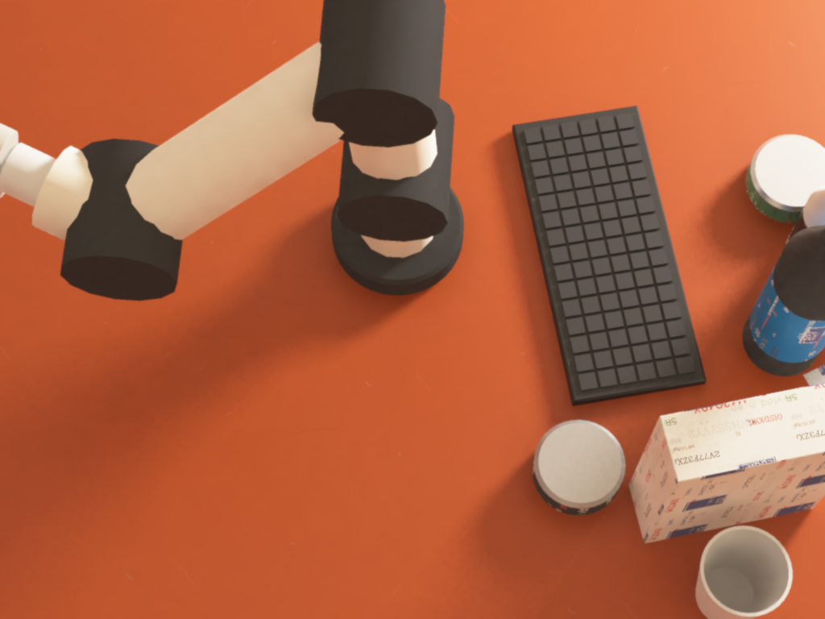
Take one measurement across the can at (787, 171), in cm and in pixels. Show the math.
True span: about 8.8 cm
Edge pixels: (758, 209), (812, 140)
Apparent span = sqrt((812 - 758)^2 + (209 - 140)^2) = 88 px
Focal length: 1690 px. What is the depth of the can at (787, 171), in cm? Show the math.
Distance from the camera = focal length * true span / apparent span = 1690 * 8.8 / 88 = 169.0 cm
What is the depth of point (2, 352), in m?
1.639
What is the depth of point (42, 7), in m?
1.779
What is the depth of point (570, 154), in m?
1.699
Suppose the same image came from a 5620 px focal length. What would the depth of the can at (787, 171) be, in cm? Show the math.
Distance from the camera = focal length * true span / apparent span = 5620 * 8.8 / 88 = 562.0 cm
